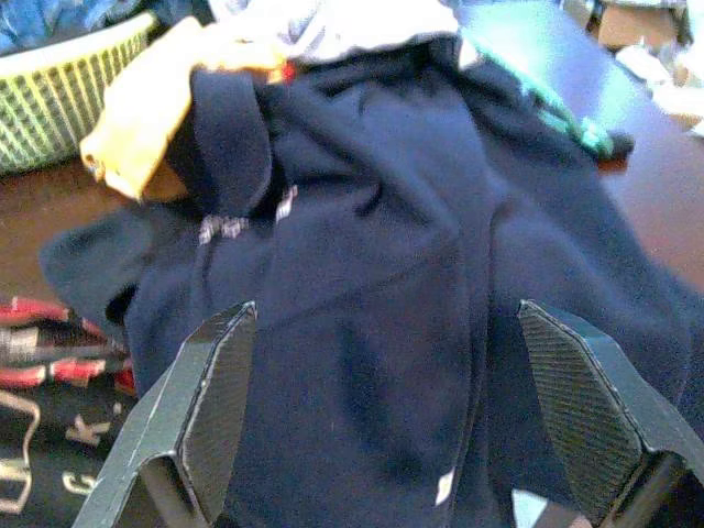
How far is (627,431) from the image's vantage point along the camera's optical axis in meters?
0.07

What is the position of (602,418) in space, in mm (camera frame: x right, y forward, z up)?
(44, 78, -29)

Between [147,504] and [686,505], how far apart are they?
0.08 meters

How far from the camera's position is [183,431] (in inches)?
2.75

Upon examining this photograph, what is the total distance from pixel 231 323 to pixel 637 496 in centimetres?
7.9

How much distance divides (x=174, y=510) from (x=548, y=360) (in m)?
0.08

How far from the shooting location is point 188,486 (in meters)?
0.07

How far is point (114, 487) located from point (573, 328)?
87mm

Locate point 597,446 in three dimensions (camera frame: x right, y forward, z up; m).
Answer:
(0.044, 0.079, -0.034)

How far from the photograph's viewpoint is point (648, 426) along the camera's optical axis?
0.07 meters

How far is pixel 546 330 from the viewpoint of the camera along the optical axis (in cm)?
10.1

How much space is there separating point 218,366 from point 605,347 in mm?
74

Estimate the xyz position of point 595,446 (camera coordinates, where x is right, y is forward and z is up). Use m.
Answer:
(0.043, 0.079, -0.034)

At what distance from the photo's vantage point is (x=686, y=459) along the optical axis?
0.215ft

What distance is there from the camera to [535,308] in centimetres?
10.8

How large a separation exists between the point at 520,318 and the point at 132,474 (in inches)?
3.62

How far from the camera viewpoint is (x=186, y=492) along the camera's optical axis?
0.231ft

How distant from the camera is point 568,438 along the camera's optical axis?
0.09 m
